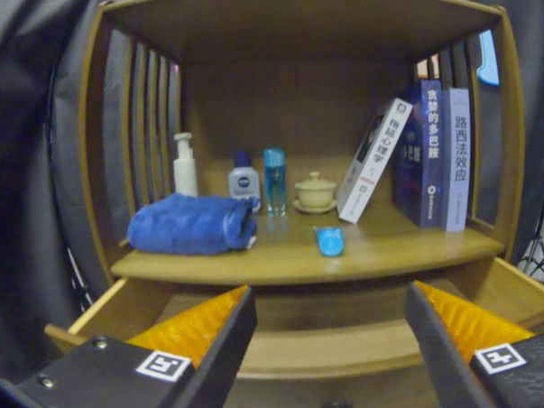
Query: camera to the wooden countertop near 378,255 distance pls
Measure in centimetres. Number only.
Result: 36.0
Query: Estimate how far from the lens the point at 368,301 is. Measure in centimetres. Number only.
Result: 43.6
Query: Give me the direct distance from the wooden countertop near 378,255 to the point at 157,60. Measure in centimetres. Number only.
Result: 53.4
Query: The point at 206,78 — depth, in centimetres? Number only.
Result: 60.0
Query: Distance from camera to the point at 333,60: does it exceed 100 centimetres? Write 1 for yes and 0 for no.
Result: 0
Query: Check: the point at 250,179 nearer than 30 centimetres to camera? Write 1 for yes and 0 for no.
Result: 0
